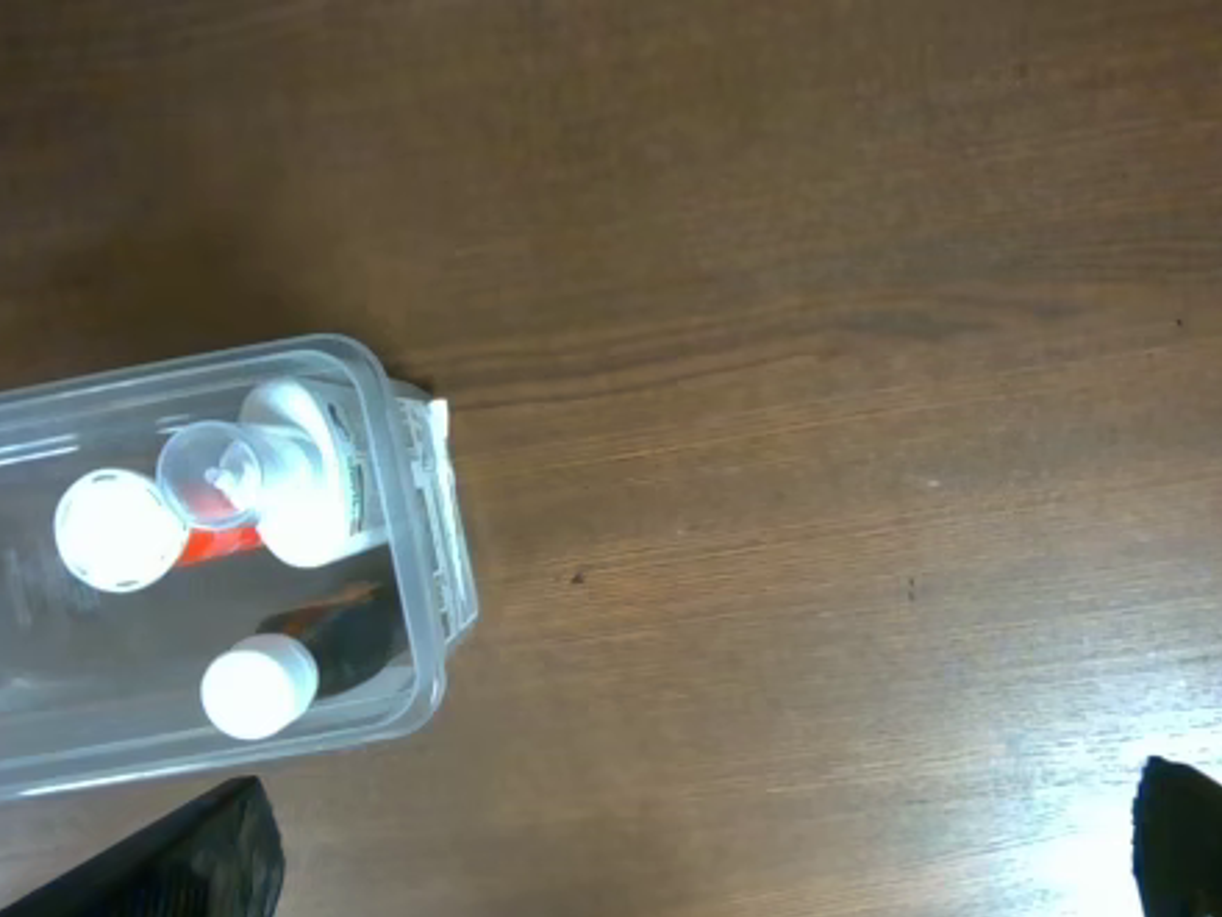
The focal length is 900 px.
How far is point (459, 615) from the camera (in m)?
0.367
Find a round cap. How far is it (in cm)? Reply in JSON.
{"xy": [118, 529], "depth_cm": 25.0}
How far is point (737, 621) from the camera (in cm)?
38.8
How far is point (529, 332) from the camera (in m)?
0.383
